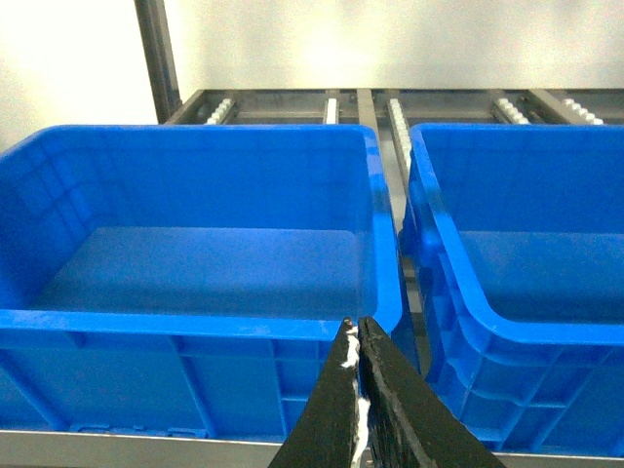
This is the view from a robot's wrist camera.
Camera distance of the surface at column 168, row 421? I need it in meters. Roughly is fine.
0.32 meters from the camera.
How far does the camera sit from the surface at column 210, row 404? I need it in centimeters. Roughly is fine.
About 29 centimeters.
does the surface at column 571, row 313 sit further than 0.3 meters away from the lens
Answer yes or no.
Yes.
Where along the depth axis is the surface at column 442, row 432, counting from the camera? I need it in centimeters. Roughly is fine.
About 6 centimeters from the camera.
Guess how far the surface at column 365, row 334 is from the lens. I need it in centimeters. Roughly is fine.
Looks like 9 centimeters.
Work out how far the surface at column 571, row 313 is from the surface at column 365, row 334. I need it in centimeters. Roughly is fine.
Estimated: 47 centimeters.
